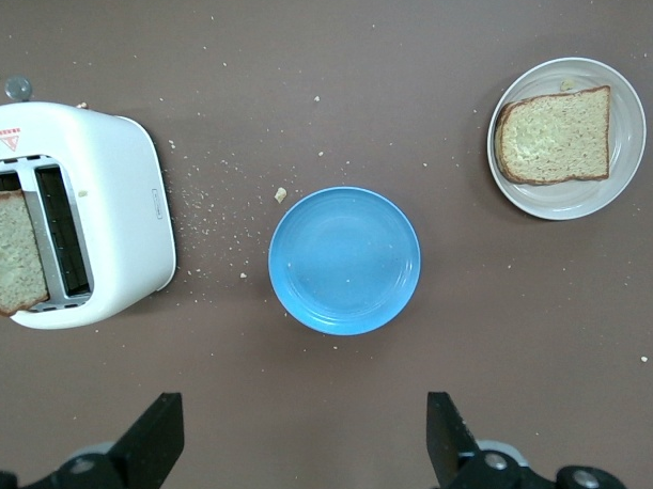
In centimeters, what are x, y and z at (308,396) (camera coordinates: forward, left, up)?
(59.6, 2.6, -22.0)

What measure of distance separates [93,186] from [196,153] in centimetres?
16.9

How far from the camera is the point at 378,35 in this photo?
1.691ft

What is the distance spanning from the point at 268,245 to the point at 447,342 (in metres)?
0.283

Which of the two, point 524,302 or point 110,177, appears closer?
point 110,177

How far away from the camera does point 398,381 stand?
590 millimetres

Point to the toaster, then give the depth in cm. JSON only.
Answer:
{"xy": [106, 218], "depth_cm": 40.4}

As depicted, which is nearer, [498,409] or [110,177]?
[110,177]

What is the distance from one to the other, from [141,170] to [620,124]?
1.935 ft

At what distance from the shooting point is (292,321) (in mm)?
579

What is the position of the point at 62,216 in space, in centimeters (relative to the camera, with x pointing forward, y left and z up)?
(41.1, 26.2, 2.8)

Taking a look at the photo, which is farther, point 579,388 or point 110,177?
point 579,388

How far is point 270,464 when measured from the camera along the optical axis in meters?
0.616

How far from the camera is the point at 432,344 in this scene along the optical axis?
0.580 meters

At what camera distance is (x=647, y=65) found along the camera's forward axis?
514 mm

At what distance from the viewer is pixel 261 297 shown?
574mm

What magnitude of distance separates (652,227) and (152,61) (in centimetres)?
69.4

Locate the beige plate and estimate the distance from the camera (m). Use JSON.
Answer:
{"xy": [630, 145], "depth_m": 0.511}

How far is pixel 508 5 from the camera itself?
50.7 centimetres

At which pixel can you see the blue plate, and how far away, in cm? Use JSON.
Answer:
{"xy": [346, 259], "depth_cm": 55.7}
